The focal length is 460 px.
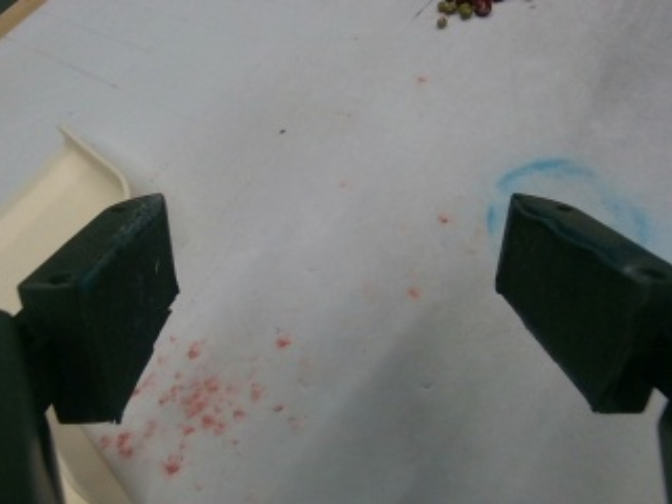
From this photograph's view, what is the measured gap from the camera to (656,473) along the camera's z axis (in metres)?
0.112

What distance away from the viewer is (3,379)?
0.059 metres

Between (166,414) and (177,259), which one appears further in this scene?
(177,259)

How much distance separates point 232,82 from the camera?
227mm

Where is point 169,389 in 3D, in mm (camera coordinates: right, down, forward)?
(-57, 47, 151)

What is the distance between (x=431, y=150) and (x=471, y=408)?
95 mm

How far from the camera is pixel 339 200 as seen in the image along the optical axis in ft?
0.571

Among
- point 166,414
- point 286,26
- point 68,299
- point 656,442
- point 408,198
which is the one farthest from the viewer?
point 286,26

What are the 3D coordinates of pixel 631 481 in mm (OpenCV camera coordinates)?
(71, 55, 112)

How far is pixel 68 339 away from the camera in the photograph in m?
0.071

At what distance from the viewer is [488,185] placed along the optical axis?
16.2 centimetres

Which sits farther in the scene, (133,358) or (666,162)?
(666,162)

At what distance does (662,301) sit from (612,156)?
103 mm

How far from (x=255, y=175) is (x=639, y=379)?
0.498 ft

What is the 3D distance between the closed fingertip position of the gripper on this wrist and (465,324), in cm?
5.7

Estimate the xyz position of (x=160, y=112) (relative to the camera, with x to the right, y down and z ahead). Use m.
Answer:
(-0.090, -0.072, 0.229)

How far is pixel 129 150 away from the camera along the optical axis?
0.220m

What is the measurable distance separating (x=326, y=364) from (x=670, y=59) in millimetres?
165

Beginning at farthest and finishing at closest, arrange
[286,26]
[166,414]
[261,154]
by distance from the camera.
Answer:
[286,26] → [261,154] → [166,414]

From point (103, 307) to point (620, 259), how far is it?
0.086 m

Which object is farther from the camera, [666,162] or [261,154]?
[261,154]

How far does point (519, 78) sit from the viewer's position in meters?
0.183

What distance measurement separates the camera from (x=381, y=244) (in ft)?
0.525

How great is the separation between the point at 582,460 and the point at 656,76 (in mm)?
137

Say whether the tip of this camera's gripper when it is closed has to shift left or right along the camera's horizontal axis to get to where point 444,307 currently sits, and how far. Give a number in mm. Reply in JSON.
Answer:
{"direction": "right", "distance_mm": 34}

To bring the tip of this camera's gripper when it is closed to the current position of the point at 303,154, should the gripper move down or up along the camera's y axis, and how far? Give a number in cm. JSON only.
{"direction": "up", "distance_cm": 3.6}

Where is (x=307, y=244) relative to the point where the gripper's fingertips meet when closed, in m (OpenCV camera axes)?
(-0.010, 0.002, 0.059)
